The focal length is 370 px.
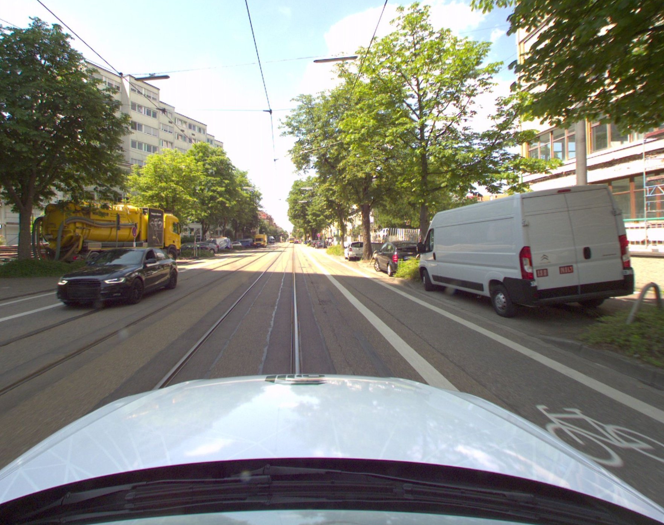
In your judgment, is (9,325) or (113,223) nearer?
(9,325)

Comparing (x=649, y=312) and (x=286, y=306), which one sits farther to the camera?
(x=286, y=306)

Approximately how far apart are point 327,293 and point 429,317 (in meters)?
3.64

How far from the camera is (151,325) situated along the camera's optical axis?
644 centimetres

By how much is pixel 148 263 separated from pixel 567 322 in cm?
999

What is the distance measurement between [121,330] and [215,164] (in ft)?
148

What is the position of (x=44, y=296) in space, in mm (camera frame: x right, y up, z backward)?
(-8680, -1035, -10139)

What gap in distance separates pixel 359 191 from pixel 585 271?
18.4m

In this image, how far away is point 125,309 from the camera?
810 centimetres

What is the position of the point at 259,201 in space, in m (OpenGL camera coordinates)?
(-15.50, 12.76, -74.75)

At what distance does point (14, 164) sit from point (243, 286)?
10.8 m

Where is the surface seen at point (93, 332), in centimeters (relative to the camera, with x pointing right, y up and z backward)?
(-409, -119, -590)

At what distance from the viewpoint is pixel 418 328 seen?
22.3 feet

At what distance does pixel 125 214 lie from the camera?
2055 centimetres

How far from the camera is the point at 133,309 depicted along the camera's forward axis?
8.09 meters

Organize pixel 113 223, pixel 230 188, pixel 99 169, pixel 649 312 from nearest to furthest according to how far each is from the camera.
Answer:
pixel 649 312 < pixel 99 169 < pixel 113 223 < pixel 230 188

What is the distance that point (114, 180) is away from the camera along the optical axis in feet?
57.8

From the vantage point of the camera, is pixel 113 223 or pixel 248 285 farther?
pixel 113 223

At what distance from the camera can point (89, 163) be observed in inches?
659

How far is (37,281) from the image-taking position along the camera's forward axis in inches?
525

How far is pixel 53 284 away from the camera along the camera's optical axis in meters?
12.8

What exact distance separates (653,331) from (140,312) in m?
8.63

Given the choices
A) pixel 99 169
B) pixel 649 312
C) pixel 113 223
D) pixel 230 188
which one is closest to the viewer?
pixel 649 312
